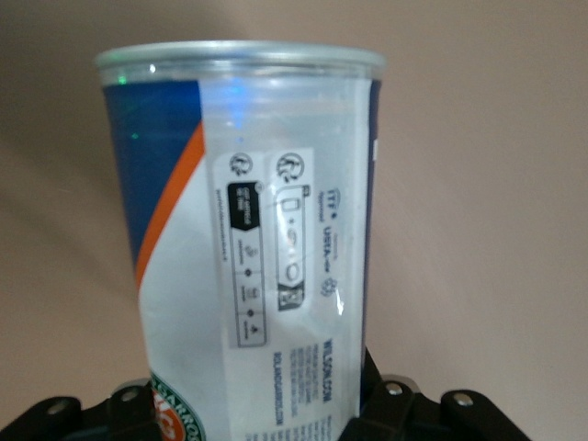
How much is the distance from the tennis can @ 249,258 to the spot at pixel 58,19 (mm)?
about 225 millimetres
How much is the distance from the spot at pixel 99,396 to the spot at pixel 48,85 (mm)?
about 237 millimetres
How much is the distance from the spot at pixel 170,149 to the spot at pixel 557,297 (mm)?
about 320 millimetres
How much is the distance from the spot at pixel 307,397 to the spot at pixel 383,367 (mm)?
about 219 millimetres
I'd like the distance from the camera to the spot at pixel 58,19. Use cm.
about 21.2 centimetres
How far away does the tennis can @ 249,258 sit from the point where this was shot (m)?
about 0.084 metres
